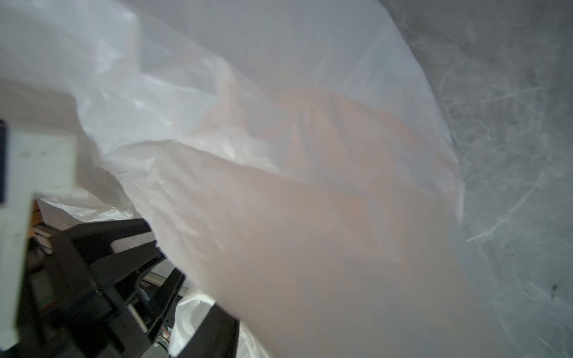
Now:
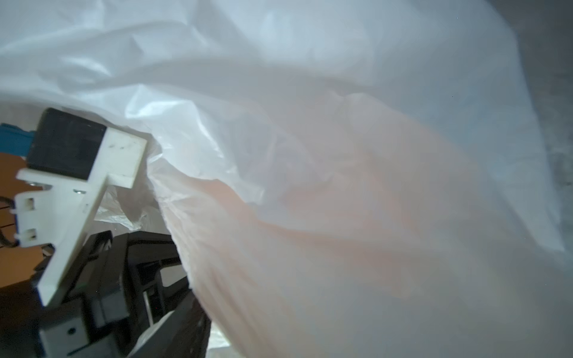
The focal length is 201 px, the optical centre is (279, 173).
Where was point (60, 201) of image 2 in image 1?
moved
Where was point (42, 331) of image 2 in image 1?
moved
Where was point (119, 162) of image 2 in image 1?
moved
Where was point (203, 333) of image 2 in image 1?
on the gripper
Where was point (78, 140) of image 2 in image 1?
moved
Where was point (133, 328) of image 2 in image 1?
on the gripper
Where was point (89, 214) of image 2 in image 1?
moved
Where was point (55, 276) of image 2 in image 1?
moved
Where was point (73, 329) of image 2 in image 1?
moved
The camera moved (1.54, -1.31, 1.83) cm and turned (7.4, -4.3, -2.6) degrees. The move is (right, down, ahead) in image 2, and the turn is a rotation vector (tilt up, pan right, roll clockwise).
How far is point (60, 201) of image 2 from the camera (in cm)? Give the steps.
In image 1: it moved, so can't triangulate
Depth ≈ 11.1 cm
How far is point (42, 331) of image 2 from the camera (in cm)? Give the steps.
In image 1: it moved, so can't triangulate
Depth ≈ 8.8 cm
